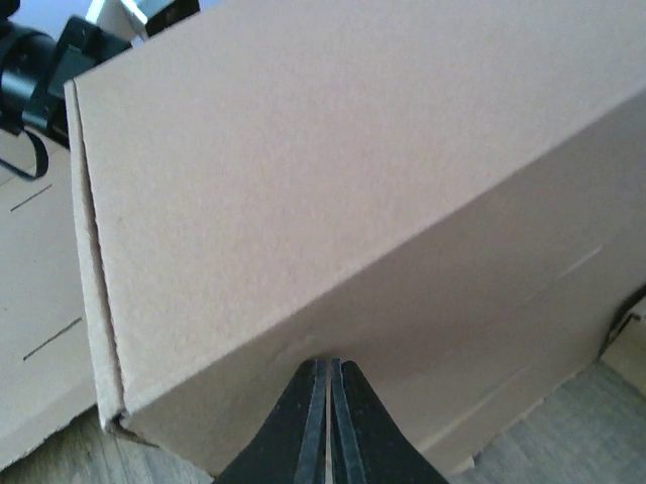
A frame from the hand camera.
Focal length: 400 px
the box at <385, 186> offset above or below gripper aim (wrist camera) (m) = up: 0.05
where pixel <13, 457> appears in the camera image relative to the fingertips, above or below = below
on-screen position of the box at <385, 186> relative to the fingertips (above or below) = above
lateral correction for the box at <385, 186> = right
